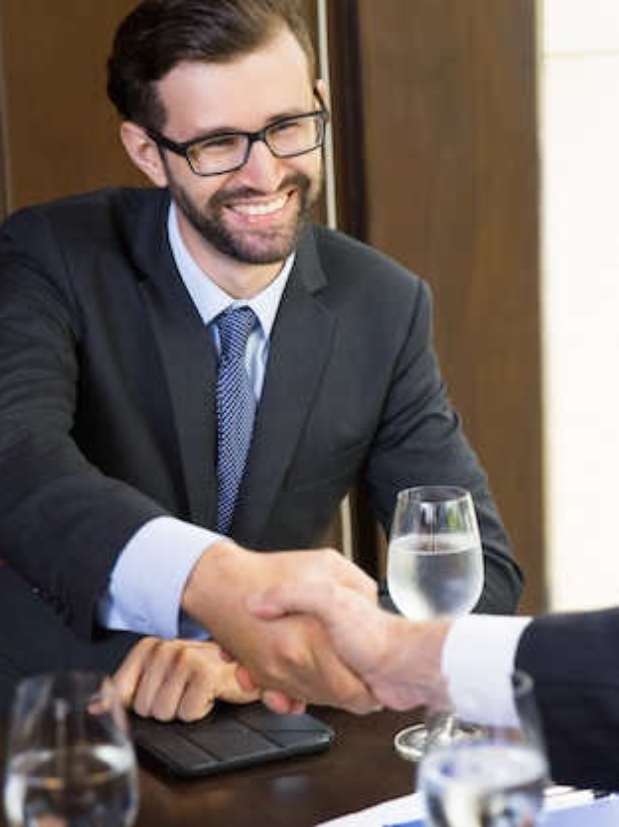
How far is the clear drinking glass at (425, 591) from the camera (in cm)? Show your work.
Edge pixels: (416, 487), (416, 762)
Physical size ≈ 19.7 cm
Apparent size = 762 - 487 = 275 px
Focal length ≈ 2920 px
Distance = focal length · physical size / apparent size = 2920 · 19.7 / 275 = 209.2 cm
